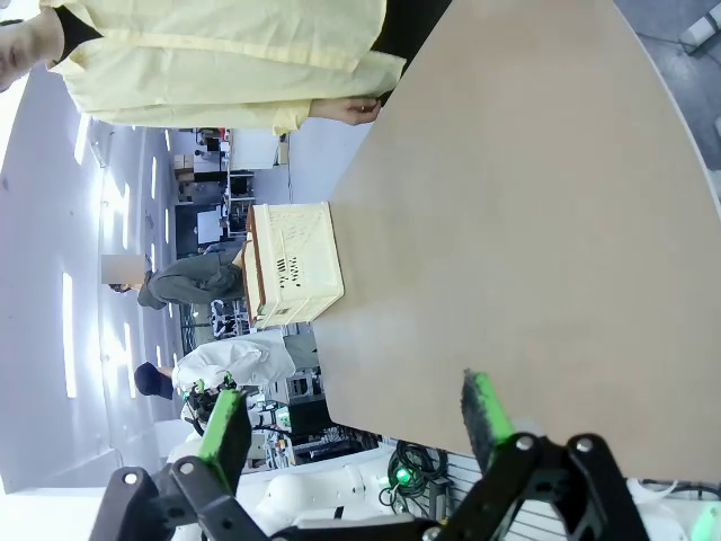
**Please compare the spot at pixel [278, 415] and the spot at pixel [607, 318] and say which is nearer to the camera.**
The spot at pixel [607, 318].

**Compare the depth of the spot at pixel [421, 276] and the spot at pixel [205, 392]; which is closer to the camera?**
The spot at pixel [421, 276].

**ok so the spot at pixel [381, 263] and the spot at pixel [576, 153], which one is further away from the camera in this shot**
The spot at pixel [381, 263].

**Estimate the camera's range to the spot at pixel [567, 357]. [m]**
0.368 metres.

**Tell me how far it is between the spot at pixel [381, 263] and the spot at pixel [576, 153]. [m]**
0.476 metres.

**Checking: how far is the spot at pixel [205, 392] from the spot at pixel [421, 276], in m?**
0.837 metres.

**The spot at pixel [607, 318] is how far from the spot at pixel [567, 357], in m?**
0.068 metres.

